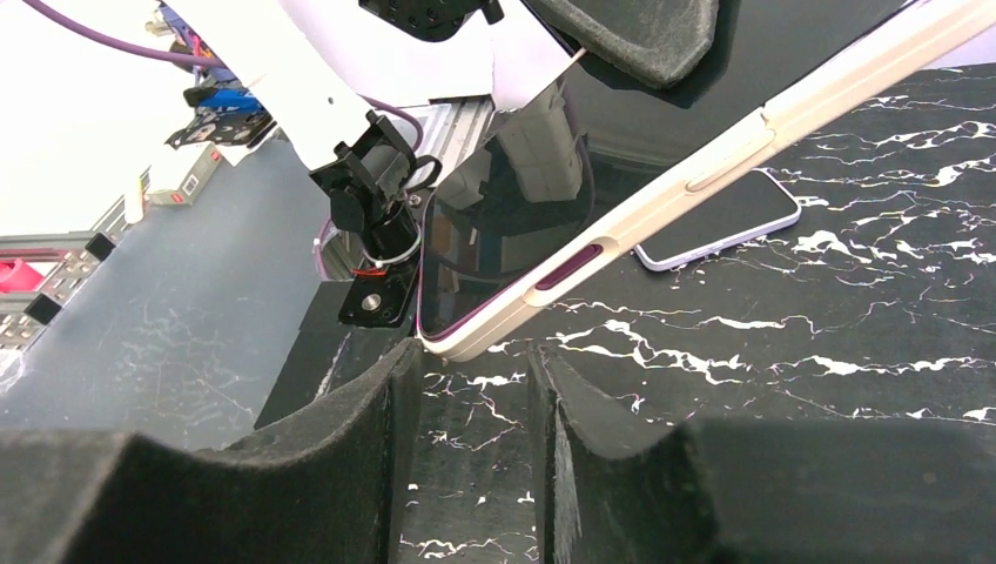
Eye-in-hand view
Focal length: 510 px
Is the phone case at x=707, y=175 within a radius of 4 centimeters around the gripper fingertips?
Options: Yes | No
No
